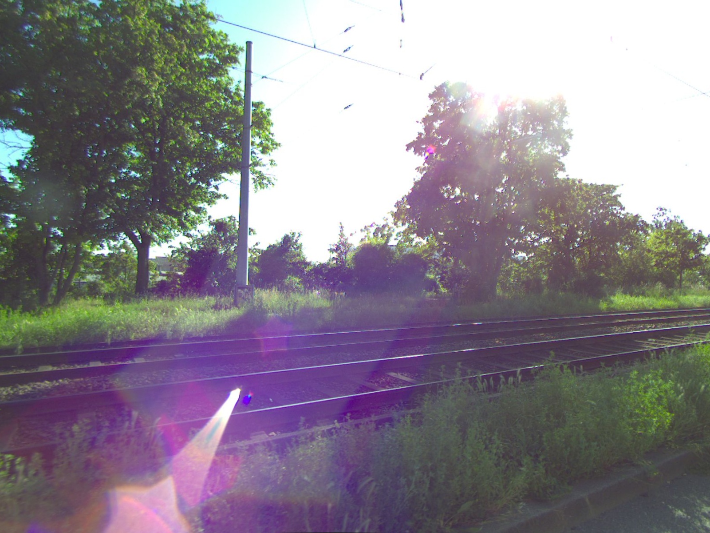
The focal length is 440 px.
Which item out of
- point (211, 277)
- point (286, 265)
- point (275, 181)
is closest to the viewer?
point (275, 181)

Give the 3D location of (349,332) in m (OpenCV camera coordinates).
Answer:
(-0.15, 1.46, 10.08)

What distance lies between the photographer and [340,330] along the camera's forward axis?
10.00 metres

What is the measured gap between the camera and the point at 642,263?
4881 cm

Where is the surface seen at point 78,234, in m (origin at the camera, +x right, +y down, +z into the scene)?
(-9.30, -1.03, 14.24)

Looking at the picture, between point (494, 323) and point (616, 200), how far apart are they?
33001 mm

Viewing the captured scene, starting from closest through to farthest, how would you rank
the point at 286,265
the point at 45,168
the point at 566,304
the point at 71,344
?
the point at 71,344 < the point at 45,168 < the point at 566,304 < the point at 286,265

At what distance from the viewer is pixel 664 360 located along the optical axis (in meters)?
5.35

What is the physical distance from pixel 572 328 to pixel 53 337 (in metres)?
11.2

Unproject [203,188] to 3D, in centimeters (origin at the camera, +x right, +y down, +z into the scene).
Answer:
(-704, -348, 1991)

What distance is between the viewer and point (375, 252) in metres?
28.7

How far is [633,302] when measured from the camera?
1918 cm

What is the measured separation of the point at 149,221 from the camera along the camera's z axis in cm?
1645

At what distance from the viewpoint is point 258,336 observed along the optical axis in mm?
8859

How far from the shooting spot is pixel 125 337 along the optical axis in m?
8.17

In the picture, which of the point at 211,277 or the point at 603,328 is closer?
the point at 603,328

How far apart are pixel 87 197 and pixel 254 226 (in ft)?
42.5

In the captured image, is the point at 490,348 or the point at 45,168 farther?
the point at 45,168

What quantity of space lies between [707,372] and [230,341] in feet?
23.7

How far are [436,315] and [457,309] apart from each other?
2.90 feet

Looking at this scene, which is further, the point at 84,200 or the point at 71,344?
the point at 84,200

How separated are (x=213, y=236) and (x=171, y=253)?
4729mm

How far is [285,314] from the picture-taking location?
10701 mm
